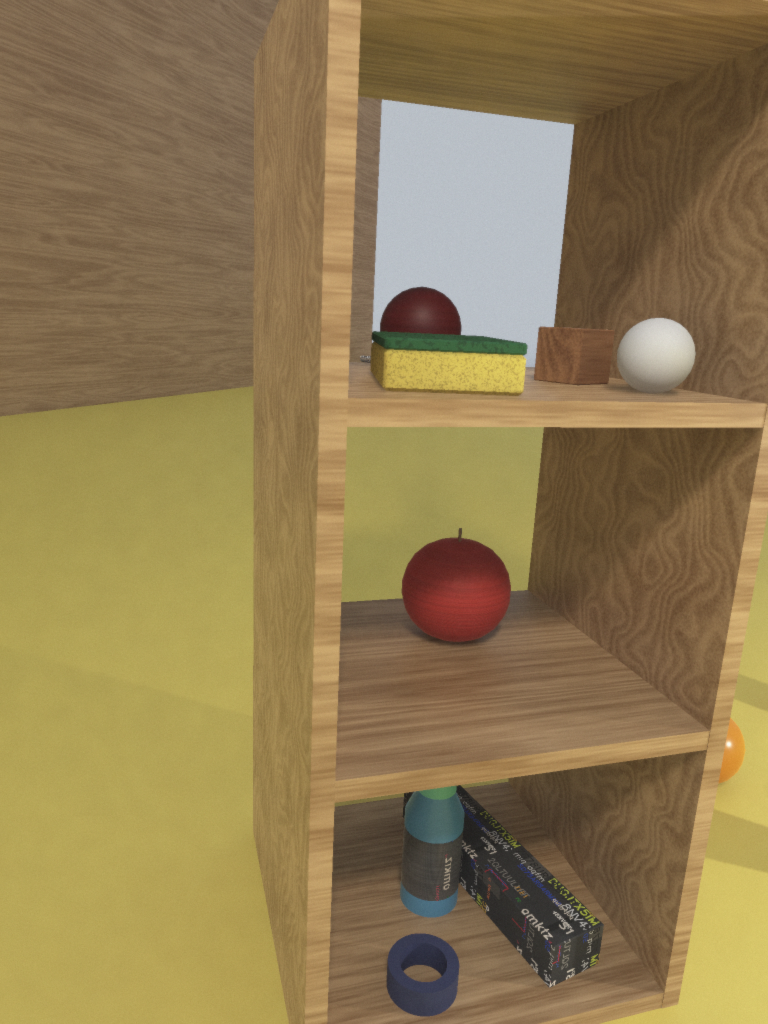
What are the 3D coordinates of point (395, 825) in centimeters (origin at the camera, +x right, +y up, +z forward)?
(1.0, -28.0, 67.2)

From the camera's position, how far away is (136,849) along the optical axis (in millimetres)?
646

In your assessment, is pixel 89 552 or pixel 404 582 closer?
pixel 404 582

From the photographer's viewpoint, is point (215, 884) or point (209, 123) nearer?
point (215, 884)

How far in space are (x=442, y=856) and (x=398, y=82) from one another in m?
0.547

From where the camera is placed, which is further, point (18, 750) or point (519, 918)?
point (18, 750)

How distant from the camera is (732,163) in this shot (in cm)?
43.3

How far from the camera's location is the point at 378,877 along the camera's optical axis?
1.999ft

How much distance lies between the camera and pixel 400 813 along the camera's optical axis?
0.688 m

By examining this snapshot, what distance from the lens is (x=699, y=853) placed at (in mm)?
490

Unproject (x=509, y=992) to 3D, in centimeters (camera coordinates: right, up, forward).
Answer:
(8.5, -32.6, 51.1)

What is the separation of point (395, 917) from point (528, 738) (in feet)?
0.739

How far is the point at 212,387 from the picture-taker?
13.407ft

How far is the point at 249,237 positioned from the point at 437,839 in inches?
162.35

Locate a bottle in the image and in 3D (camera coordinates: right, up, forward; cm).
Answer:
(432, 851), at (3.6, -25.1, 55.6)

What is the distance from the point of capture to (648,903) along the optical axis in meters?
0.530

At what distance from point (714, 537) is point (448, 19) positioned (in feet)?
1.068

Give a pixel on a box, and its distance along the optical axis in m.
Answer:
[524, 898], 0.547 m

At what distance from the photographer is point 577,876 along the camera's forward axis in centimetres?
62.1
